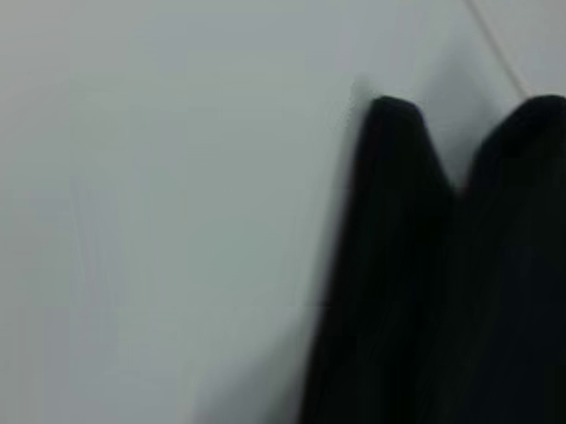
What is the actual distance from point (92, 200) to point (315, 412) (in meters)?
0.064

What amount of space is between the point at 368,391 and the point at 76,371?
72 millimetres

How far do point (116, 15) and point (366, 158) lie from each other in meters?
0.078

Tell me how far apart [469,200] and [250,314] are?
0.097m

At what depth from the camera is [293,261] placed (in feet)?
0.773

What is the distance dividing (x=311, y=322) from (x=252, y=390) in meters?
0.027

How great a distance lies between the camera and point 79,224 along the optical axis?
7.28 inches

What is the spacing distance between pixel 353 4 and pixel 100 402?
5.59 inches

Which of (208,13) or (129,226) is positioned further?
(208,13)

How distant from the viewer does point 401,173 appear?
0.867ft

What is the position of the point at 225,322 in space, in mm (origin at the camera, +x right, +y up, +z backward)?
(-11, -21, -212)

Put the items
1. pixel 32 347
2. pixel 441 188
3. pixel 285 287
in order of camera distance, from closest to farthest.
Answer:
pixel 32 347
pixel 285 287
pixel 441 188

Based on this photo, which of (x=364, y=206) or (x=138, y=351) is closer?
(x=138, y=351)

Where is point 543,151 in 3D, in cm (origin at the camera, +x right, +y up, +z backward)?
(7.3, 1.7, -32.8)

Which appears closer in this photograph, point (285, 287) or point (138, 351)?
point (138, 351)

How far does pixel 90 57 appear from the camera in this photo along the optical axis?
19.7cm

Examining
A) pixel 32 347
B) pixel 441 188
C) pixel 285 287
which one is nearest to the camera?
pixel 32 347

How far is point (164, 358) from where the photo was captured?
195mm

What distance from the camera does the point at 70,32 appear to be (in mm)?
195

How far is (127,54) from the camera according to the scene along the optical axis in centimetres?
20.6

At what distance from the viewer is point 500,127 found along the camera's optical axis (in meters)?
0.336

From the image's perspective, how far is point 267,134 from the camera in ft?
0.784

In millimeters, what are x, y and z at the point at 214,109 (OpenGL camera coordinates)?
(-14, 21, -225)
